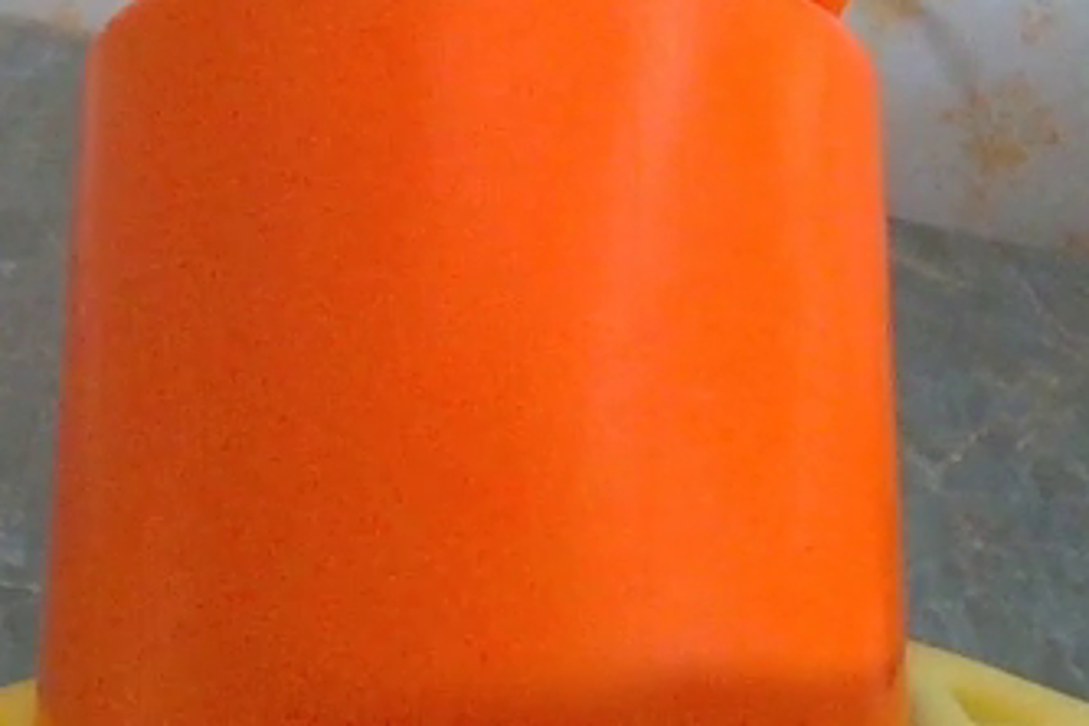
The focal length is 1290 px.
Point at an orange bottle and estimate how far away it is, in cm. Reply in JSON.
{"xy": [472, 642], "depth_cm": 5.6}
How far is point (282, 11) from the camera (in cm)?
6.2
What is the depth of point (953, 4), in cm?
62.4
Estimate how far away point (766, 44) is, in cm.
6.5
